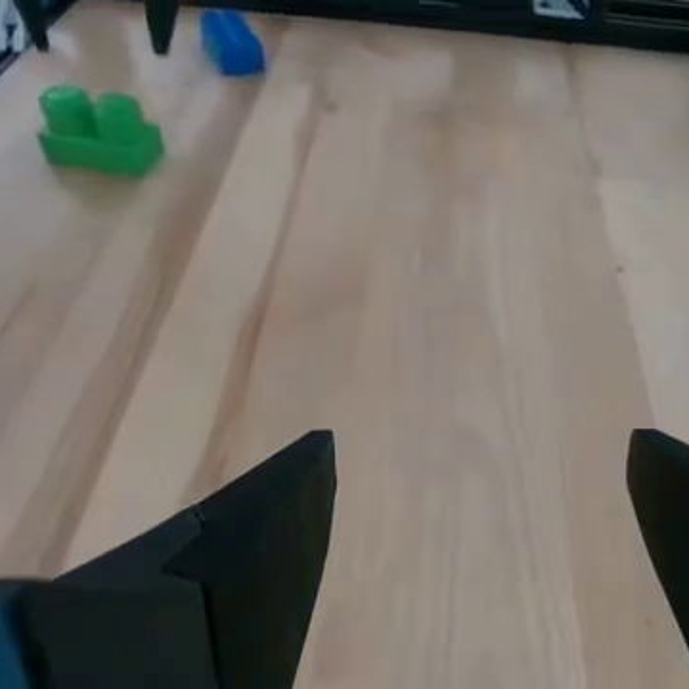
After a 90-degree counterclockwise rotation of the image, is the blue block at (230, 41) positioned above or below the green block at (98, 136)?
Above.
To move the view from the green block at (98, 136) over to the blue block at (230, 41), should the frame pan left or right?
Right.
